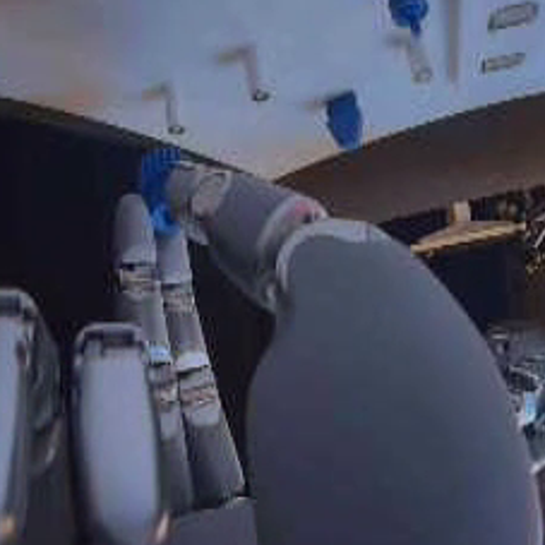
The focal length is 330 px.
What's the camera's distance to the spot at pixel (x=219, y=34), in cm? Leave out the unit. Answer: 11.4
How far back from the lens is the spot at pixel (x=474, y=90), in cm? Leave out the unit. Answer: 17.1
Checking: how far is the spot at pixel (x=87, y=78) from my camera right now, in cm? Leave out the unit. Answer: 11.2
